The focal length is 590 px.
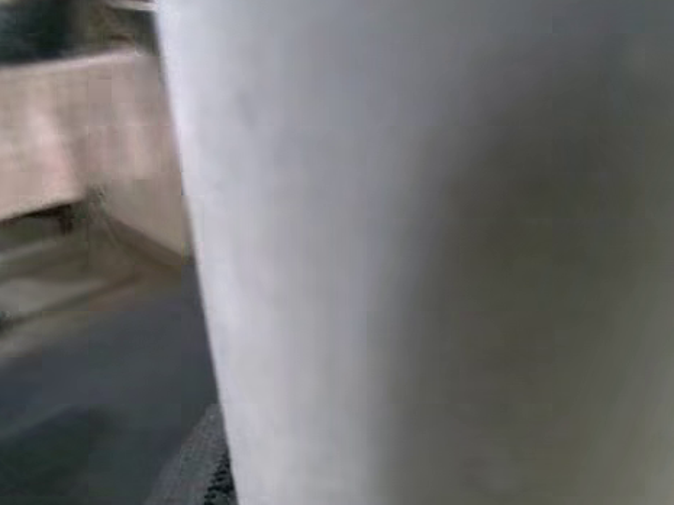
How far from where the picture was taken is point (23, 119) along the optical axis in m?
0.920

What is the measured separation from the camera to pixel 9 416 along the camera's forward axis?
20.3 centimetres

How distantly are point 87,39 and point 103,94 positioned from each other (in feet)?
0.305

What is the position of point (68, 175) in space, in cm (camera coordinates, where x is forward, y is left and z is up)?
(98.9, 43.6, 12.4)

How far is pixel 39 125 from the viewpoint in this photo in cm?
93.7

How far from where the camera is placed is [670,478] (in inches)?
2.06

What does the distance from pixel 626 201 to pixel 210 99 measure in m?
0.035

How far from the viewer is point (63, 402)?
21.0 cm

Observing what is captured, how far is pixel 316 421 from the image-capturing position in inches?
2.17

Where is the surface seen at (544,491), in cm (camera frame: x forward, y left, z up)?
(5.2, -1.9, -2.2)

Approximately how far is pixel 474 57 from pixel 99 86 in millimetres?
1047

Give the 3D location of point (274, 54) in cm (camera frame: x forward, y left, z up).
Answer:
(4.7, 0.5, 1.5)

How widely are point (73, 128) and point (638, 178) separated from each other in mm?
1047

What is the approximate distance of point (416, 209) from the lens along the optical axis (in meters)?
0.046

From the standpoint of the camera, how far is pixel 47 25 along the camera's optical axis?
0.927 m

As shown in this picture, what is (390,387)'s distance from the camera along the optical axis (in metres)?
0.051

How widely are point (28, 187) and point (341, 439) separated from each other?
102.6 centimetres

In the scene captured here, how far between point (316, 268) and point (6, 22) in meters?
1.026
